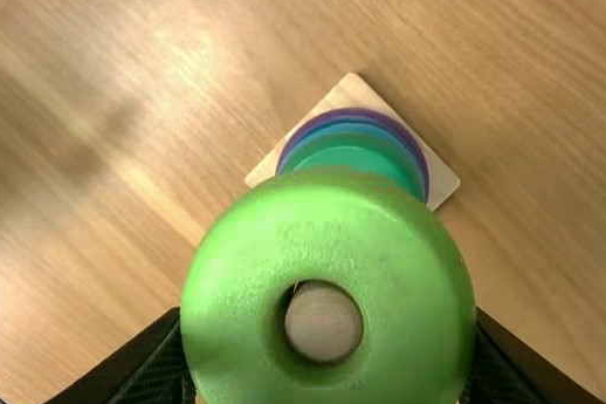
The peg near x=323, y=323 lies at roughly 83 millimetres from the camera.
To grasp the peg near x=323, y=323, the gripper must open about 15 millimetres.
